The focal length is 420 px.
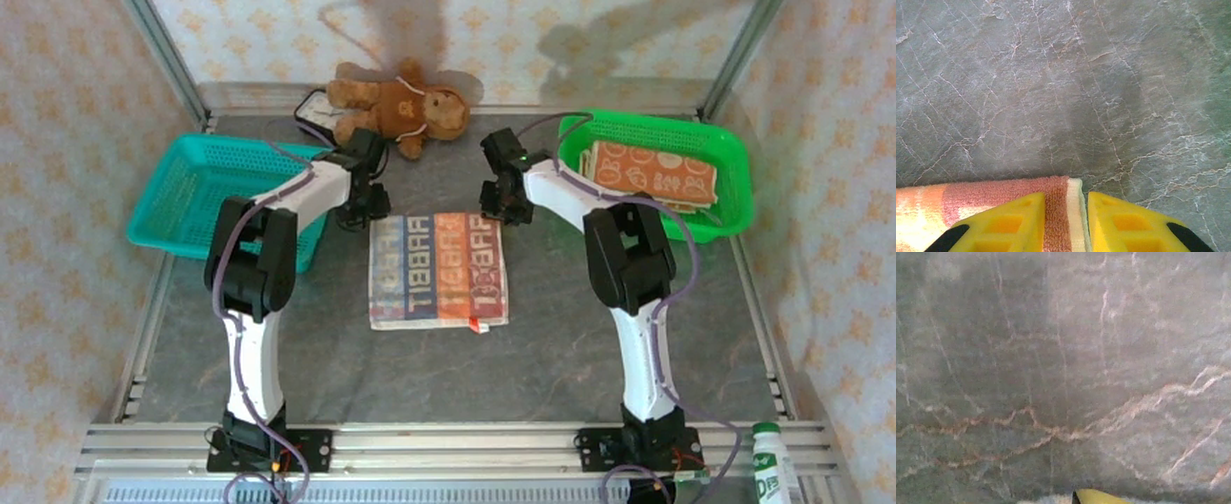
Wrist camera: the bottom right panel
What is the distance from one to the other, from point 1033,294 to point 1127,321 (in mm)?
25

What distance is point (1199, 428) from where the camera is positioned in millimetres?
117

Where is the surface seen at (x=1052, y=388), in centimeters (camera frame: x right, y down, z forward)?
(-0.3, 0.3, 10.7)

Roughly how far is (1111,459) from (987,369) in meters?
0.041

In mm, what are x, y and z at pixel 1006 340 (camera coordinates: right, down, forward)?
(-15, -9, 103)

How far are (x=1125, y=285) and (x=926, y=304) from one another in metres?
0.050

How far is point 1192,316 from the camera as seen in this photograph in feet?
0.363

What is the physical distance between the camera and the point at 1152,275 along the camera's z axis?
10.7 centimetres

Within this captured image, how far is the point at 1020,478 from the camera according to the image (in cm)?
11.0

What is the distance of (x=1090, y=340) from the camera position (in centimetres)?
10.7

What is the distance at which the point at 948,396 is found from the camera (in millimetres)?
103

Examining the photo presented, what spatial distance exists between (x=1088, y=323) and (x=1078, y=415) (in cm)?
2.4

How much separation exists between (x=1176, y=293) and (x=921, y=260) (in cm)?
6.5

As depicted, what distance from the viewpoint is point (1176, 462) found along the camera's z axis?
0.117m

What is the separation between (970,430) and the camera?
0.105m

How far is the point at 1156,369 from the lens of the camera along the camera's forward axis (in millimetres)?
112

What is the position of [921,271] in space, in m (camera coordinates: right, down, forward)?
(-0.034, -0.026, 0.096)

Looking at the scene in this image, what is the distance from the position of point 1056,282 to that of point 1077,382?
2.6 centimetres
